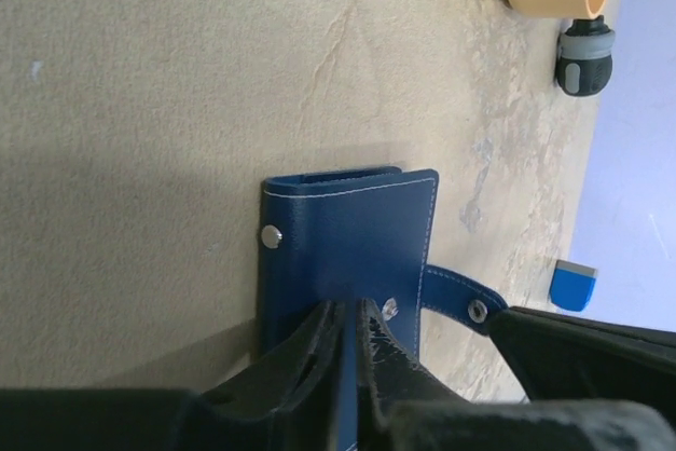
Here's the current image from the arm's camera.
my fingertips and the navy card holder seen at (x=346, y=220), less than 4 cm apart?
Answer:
yes
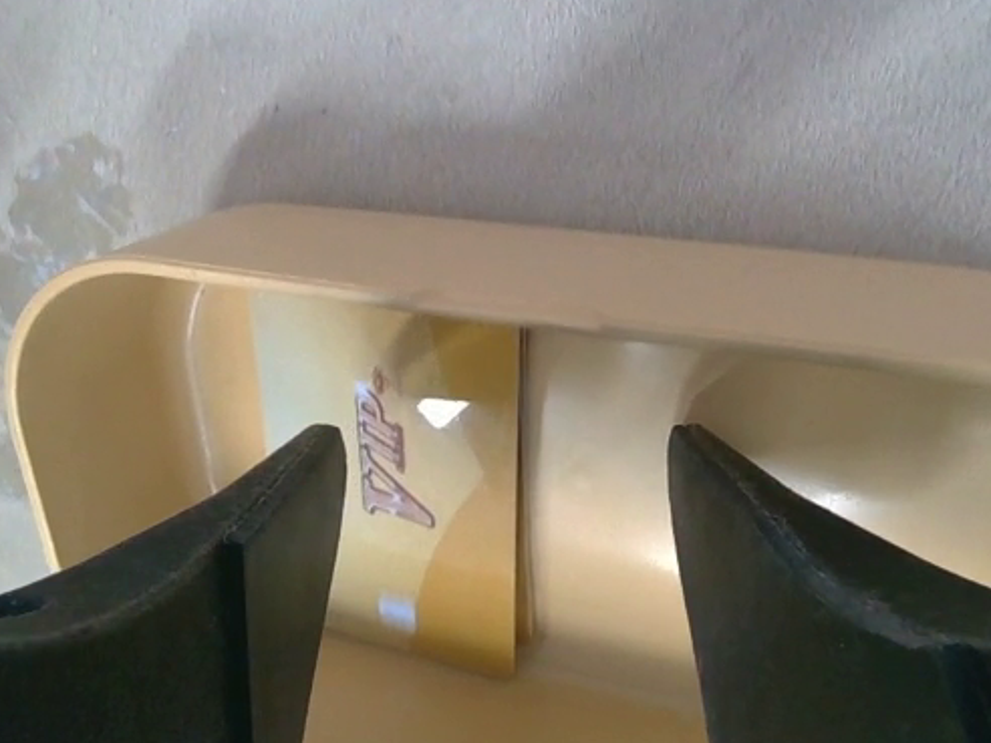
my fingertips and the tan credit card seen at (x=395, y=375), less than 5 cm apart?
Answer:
yes
